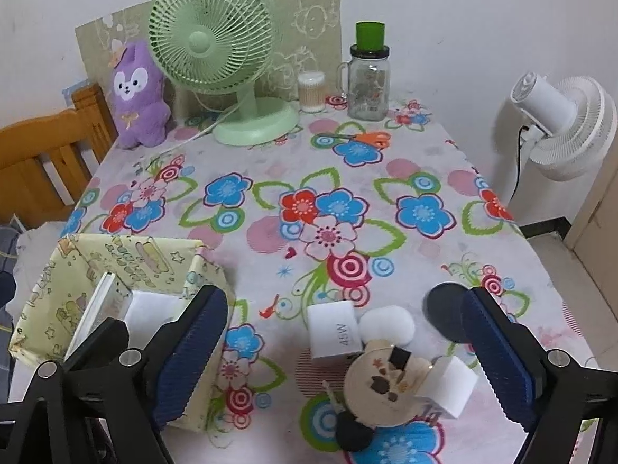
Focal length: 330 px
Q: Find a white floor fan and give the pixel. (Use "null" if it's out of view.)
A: [563, 125]
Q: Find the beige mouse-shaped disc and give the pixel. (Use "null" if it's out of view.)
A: [388, 384]
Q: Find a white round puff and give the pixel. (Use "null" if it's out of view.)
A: [388, 324]
